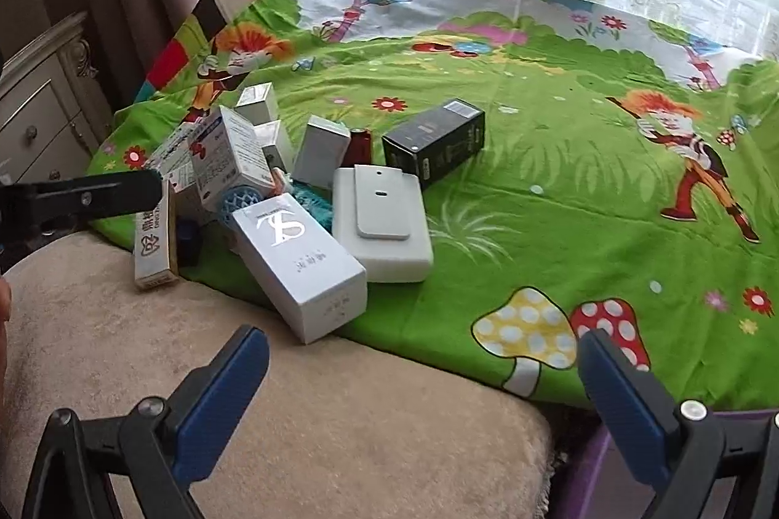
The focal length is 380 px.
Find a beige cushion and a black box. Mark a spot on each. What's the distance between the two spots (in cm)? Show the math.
Beige cushion: at (307, 451), depth ≈ 12.3 cm
Black box: at (435, 138), depth ≈ 28.3 cm
Difference across the image ≈ 16.2 cm
Depth difference = 28.3 - 12.3 = 16.0 cm
Total distance = √(difference across the image² + depth difference²) = √(16.2² + 16.0²) = 22.8 cm
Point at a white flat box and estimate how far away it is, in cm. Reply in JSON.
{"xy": [383, 219], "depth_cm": 23.8}
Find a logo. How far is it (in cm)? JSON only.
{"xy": [283, 226], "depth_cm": 20.6}
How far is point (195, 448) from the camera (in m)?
0.06
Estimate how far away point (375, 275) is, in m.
0.23
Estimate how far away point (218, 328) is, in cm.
17.7
